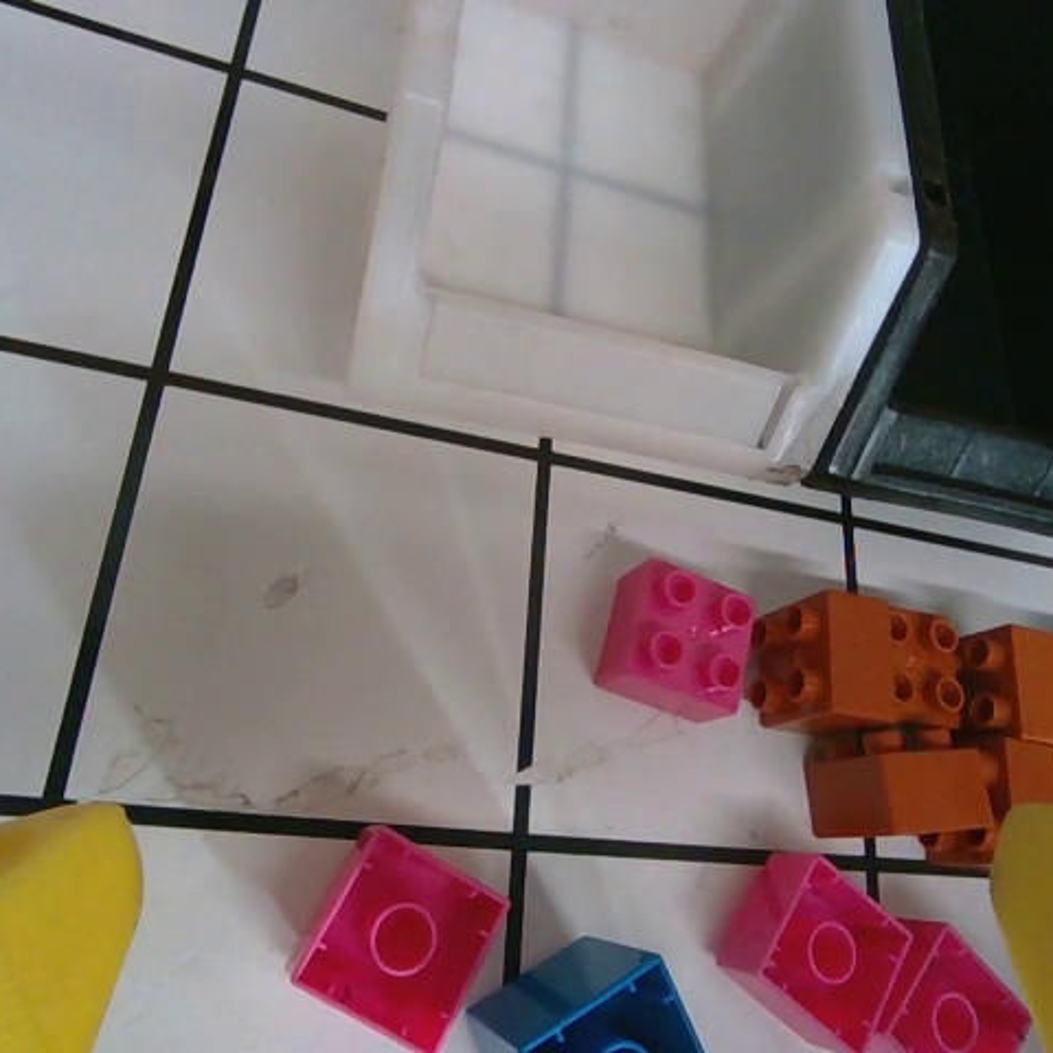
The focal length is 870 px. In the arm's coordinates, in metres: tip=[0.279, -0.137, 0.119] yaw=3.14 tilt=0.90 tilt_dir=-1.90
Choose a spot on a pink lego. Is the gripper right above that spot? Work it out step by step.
Pink lego: at (391, 953)
Where the gripper would land: (391, 857)
Gap right in the picture ≈ 0.002 m
Gap up in the picture ≈ -0.017 m
Picture right, in the arm's axes = (cos(yaw), sin(yaw)) = (cos(3.14), sin(3.14)) = (-1.000, 0.002)
Picture up, in the arm's axes = (-sin(yaw), cos(yaw)) = (-0.002, -1.000)
Move = gap right · picture right + gap up · picture up = 0.002 · (-1.000, 0.002) + (-0.017) · (-0.002, -1.000) = (-0.002, 0.017) m
New position = tip + move = (0.279, -0.137) + (-0.002, 0.017) = (0.277, -0.120) m
Distance to move = √((-0.002)² + 0.017²) = 0.017 m
Lined up (within 0.02 m)? 0.017 < 0.02, so yes
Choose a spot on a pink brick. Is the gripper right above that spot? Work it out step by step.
Pink brick: at (810, 944)
Where the gripper would land: (391, 857)
Gap right in the picture ≈ 0.097 m
Gap up in the picture ≈ -0.018 m
Picture right, in the arm's axes = (cos(yaw), sin(yaw)) = (cos(3.14), sin(3.14)) = (-1.000, 0.002)
Picture up, in the arm's axes = (-sin(yaw), cos(yaw)) = (-0.002, -1.000)
Move = gap right · picture right + gap up · picture up = 0.097 · (-1.000, 0.002) + (-0.018) · (-0.002, -1.000) = (-0.097, 0.018) m
New position = tip + move = (0.279, -0.137) + (-0.097, 0.018) = (0.182, -0.119) m
Distance to move = √((-0.097)² + 0.018²) = 0.099 m
Lined up (within 0.02 m)? 0.099 ≥ 0.02, so no
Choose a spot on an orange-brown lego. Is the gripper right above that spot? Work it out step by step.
Orange-brown lego: at (1016, 681)
Where the gripper would land: (391, 857)
Gap right in the picture ≈ 0.161 m
Gap up in the picture ≈ 0.044 m
Picture right, in the arm's axes = (cos(yaw), sin(yaw)) = (cos(3.14), sin(3.14)) = (-1.000, 0.002)
Picture up, in the arm's axes = (-sin(yaw), cos(yaw)) = (-0.002, -1.000)
Move = gap right · picture right + gap up · picture up = 0.161 · (-1.000, 0.002) + 0.044 · (-0.002, -1.000) = (-0.161, -0.044) m
New position = tip + move = (0.279, -0.137) + (-0.161, -0.044) = (0.118, -0.181) m
Distance to move = √((-0.161)² + (-0.044)²) = 0.167 m
Lined up (within 0.02 m)? 0.167 ≥ 0.02, so no
